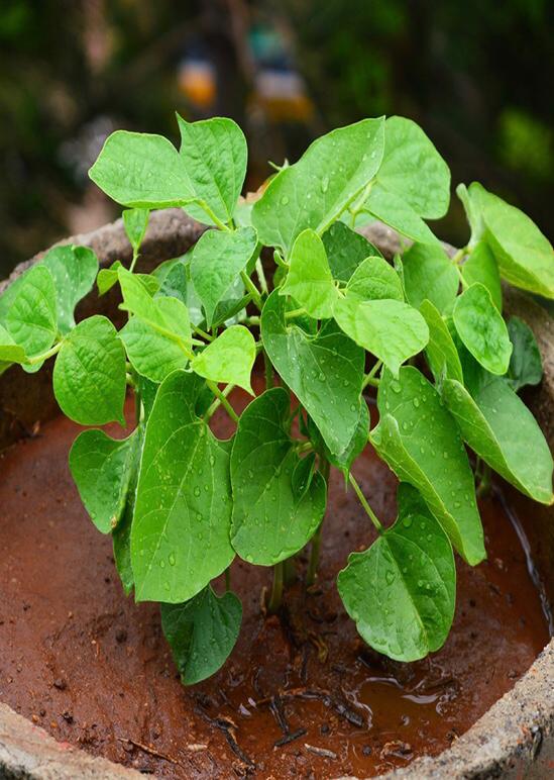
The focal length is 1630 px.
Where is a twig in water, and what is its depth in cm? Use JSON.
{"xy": [148, 750], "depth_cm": 65.1}
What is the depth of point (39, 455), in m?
0.776
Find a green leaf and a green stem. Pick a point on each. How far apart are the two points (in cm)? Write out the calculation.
Green leaf: pixel (180, 498), depth ≈ 62.2 cm
Green stem: pixel (318, 532), depth ≈ 71.0 cm
Gap across the image ≈ 5.9 cm
Depth gap = 71.0 − 62.2 = 8.8 cm
Straight-line distance = √(gap across the image² + depth gap²) = √(5.9² + 8.8²) = 10.6 cm
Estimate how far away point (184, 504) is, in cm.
62.2
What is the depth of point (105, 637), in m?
0.697
